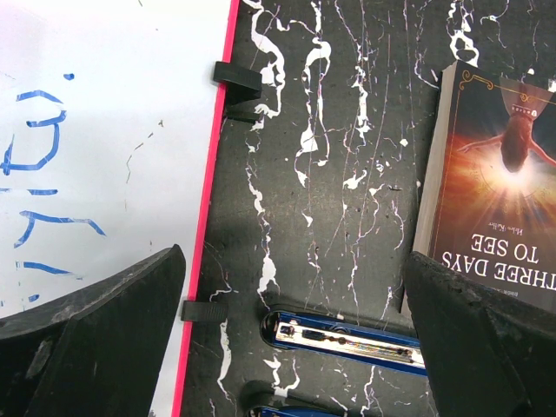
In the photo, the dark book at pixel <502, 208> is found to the right of the gripper.
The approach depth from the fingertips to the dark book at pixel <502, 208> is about 116mm.
